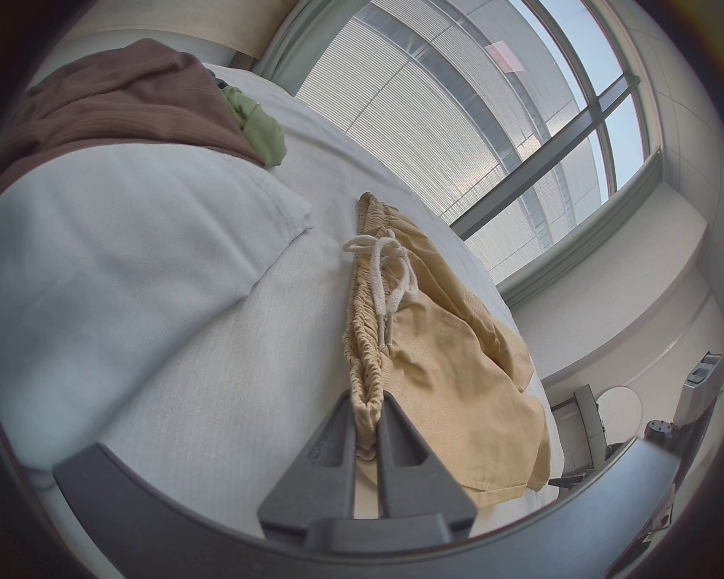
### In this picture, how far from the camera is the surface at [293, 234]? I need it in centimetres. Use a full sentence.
From the viewpoint of this photo, the surface at [293, 234] is 13.2cm away.

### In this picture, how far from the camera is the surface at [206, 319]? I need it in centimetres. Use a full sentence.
From the viewpoint of this photo, the surface at [206, 319] is 7.1cm away.

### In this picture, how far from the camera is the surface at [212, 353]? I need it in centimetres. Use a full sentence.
From the viewpoint of this photo, the surface at [212, 353] is 7.1cm away.

